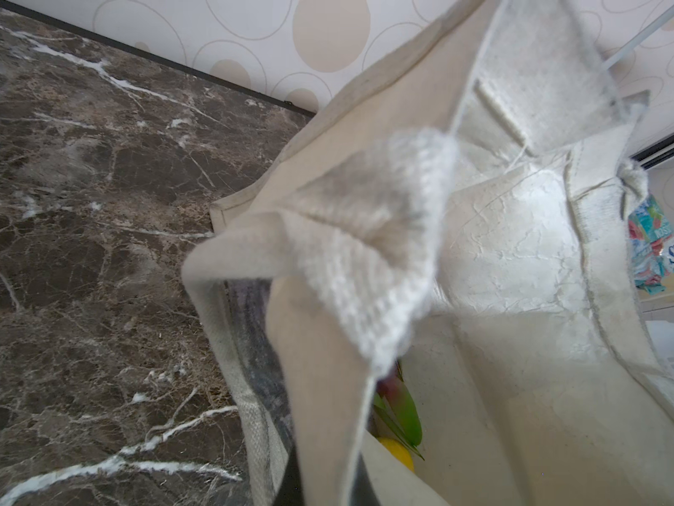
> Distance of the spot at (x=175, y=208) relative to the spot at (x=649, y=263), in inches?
About 20.0 in
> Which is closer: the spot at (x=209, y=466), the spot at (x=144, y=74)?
The spot at (x=209, y=466)
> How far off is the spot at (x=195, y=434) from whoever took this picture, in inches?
About 8.7 in
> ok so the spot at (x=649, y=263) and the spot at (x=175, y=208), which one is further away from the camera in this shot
The spot at (x=649, y=263)
